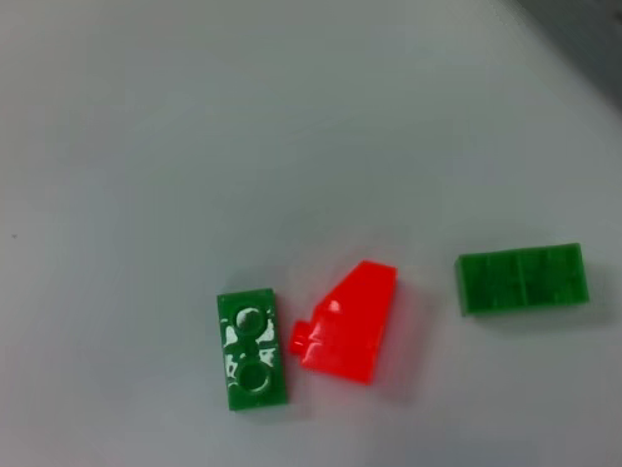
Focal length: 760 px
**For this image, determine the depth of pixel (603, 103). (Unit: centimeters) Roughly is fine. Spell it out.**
Twenty-three centimetres

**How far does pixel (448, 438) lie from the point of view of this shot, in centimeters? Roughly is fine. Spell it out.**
Twenty-one centimetres

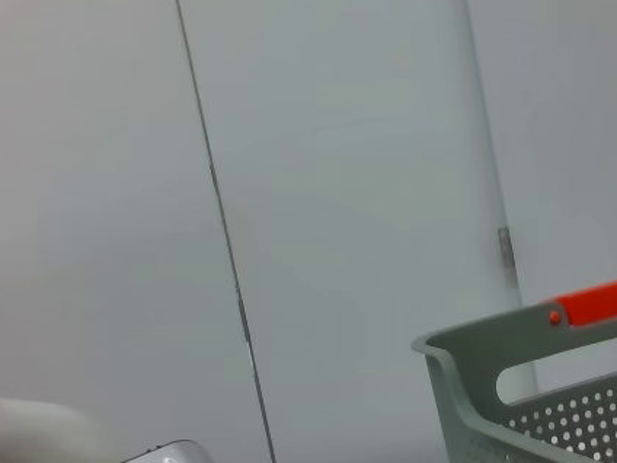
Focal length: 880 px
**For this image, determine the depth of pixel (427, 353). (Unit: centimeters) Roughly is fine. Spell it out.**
Fifty-four centimetres

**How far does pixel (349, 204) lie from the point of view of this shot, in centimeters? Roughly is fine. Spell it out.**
Ninety-six centimetres

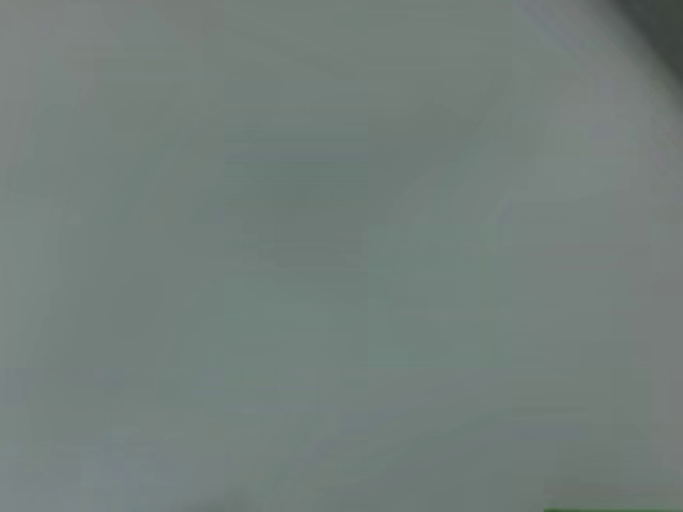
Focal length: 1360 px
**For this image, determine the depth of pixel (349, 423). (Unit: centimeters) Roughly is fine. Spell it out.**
Twenty-three centimetres

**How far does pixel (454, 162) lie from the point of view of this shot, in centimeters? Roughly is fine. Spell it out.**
Twenty-five centimetres

